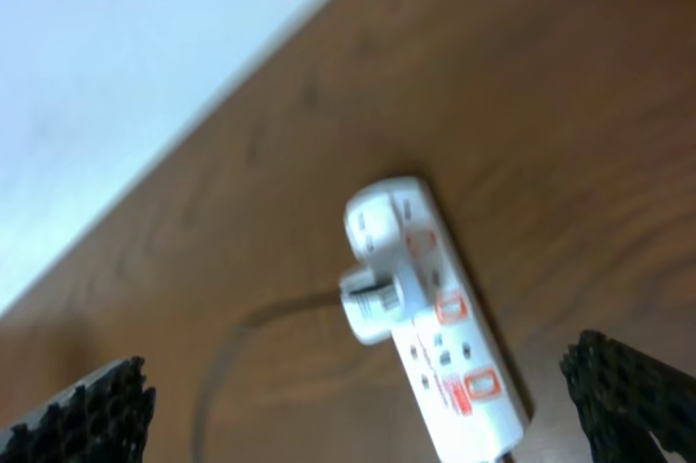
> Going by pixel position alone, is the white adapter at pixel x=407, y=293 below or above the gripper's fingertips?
above
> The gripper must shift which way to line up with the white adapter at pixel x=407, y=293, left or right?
right
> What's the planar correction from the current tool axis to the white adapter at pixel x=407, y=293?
4.3 centimetres to the right; 9.0 centimetres down
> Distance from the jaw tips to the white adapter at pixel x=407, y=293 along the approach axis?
17.0 centimetres
